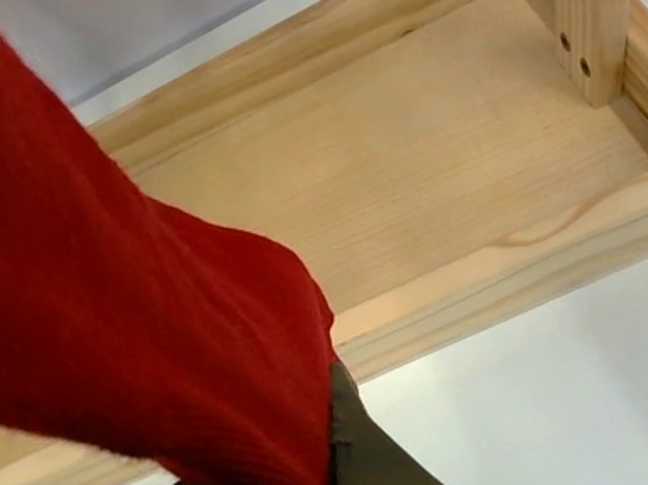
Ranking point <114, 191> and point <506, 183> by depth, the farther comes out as point <506, 183>.
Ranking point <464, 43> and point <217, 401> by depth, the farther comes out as point <464, 43>.
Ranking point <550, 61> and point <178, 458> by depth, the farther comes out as point <550, 61>.
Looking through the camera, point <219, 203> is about 45.3 centimeters away.
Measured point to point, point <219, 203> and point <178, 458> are 39.4 centimeters apart.
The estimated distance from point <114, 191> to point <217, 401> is 2.6 centimeters.
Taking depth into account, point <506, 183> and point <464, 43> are 11.7 centimeters apart.
